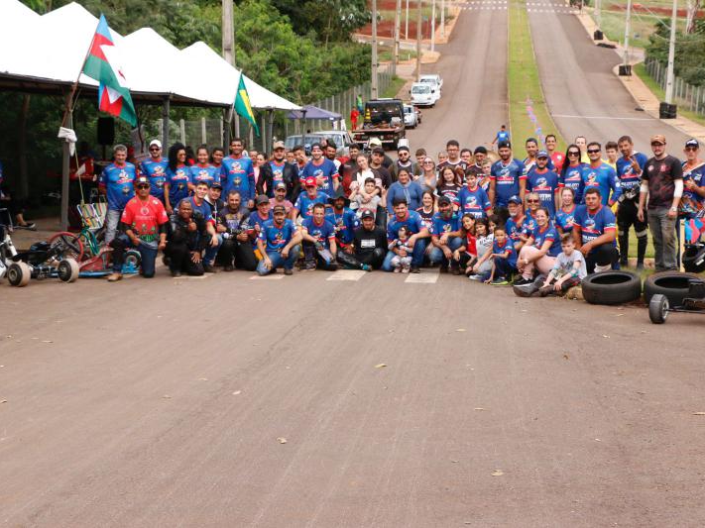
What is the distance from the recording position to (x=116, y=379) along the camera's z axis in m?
9.50

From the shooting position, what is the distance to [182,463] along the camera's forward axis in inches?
277

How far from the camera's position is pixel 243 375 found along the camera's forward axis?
961 cm

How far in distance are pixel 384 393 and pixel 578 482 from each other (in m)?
2.63

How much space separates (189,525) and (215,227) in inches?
461

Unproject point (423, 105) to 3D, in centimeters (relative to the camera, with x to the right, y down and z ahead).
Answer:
(527, -1171, 7344)

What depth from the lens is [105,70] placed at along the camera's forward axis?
685 inches

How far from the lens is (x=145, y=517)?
6.05 meters

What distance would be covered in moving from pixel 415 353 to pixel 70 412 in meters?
3.85

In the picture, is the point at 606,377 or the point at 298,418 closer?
the point at 298,418

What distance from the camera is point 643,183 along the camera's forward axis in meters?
15.3

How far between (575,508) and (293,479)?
1.86m

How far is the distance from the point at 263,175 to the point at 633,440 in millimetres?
12930

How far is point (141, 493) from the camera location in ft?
21.1

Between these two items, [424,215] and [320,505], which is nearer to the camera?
[320,505]

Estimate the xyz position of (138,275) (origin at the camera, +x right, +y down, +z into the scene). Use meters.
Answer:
(-3.54, 0.20, 16.49)

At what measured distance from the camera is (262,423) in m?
8.02

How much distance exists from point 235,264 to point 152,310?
14.7 ft

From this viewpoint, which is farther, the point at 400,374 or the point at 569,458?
the point at 400,374

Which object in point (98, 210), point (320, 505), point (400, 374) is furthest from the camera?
point (98, 210)

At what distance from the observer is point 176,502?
6287 mm

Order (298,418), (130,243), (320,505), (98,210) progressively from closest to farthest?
(320,505) → (298,418) → (130,243) → (98,210)

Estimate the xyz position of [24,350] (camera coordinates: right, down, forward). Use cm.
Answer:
(-357, 94, 1088)
